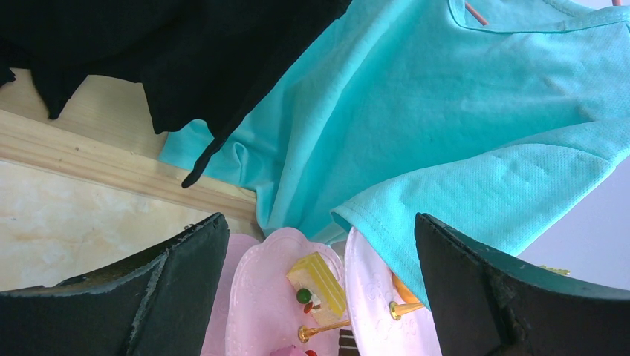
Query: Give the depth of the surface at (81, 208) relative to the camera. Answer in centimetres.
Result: 31.0 cm from the camera.
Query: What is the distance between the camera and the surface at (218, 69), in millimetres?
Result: Roughly 283 mm from the viewpoint.
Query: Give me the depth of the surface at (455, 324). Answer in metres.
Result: Estimated at 0.104 m.
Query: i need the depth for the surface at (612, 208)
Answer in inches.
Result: Close to 28.2 in.
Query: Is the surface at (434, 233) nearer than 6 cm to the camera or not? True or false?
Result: false
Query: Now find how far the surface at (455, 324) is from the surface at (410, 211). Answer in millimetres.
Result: Close to 132 mm.
